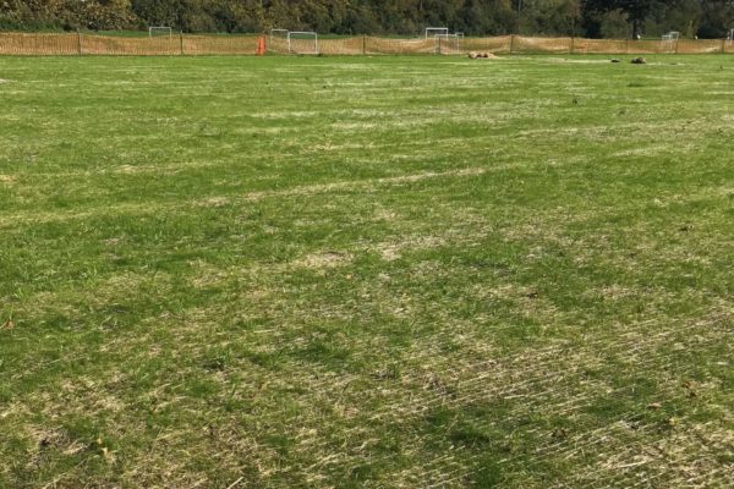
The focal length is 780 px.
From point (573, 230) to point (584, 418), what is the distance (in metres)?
3.42

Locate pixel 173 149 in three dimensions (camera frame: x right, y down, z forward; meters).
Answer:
(-2.68, -1.31, 10.83)

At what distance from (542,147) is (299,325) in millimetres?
7509

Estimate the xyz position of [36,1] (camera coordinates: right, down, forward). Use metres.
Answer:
(-25.81, -18.94, 61.00)

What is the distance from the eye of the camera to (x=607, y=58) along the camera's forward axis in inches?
1917

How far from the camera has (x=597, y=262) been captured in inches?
242

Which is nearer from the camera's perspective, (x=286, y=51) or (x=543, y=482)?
(x=543, y=482)

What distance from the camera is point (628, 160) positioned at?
10.5 meters

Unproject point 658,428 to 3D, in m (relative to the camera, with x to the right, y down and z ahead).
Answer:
(1.38, 0.87, 3.70)

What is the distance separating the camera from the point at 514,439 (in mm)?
3629

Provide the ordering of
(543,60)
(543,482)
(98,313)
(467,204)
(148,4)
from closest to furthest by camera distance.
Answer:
(543,482), (98,313), (467,204), (543,60), (148,4)

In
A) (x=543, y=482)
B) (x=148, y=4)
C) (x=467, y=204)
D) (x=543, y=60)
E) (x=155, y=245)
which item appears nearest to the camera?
(x=543, y=482)

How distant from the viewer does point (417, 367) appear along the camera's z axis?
432cm

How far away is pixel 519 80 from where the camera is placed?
83.9ft

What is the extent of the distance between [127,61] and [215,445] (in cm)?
3384

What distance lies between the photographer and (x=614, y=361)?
4.42m

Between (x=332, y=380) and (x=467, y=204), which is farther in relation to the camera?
(x=467, y=204)

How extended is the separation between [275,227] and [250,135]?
5.66 metres

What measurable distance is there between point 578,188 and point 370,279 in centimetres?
386

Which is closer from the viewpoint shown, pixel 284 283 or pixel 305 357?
pixel 305 357

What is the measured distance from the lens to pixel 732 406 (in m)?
3.90

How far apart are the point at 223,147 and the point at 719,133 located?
8.38m

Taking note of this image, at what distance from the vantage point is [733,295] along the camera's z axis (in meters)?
5.46
